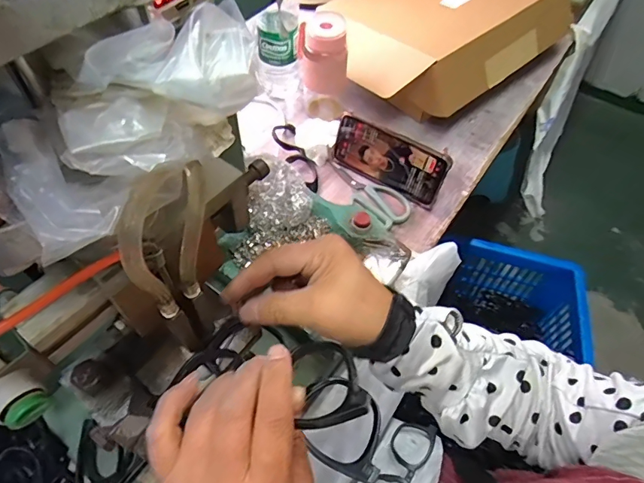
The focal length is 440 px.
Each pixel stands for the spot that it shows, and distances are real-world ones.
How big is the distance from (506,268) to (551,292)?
0.358 feet

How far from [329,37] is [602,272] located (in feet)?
4.208

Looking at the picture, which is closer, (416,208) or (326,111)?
(416,208)

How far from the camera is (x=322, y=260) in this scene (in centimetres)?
28.3

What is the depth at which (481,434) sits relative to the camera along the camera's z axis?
33.4cm

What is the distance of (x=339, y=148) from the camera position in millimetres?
657

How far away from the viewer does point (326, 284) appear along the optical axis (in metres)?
0.278

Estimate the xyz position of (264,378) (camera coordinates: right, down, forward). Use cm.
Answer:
(-3.0, 7.2, 23.3)

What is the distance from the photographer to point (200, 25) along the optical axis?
0.132m

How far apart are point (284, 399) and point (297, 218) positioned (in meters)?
0.304

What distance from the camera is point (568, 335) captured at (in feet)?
3.078

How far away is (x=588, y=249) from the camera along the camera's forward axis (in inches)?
59.39

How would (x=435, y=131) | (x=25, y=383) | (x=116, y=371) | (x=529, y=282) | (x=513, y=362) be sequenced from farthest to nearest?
(x=529, y=282), (x=435, y=131), (x=513, y=362), (x=116, y=371), (x=25, y=383)

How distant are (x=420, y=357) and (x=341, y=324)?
0.065 meters

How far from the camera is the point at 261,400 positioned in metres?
0.225

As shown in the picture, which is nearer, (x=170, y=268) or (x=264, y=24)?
(x=170, y=268)

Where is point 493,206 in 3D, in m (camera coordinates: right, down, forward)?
(0.615, -0.126, 1.597)

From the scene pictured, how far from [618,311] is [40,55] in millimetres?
1585

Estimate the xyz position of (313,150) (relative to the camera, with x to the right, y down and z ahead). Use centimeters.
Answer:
(-1.3, -13.4, 65.7)

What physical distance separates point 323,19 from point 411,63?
0.142m

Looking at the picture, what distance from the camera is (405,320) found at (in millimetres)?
286

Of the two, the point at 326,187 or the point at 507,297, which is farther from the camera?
the point at 507,297

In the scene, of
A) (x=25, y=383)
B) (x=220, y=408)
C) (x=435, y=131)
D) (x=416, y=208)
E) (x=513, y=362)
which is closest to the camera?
(x=25, y=383)
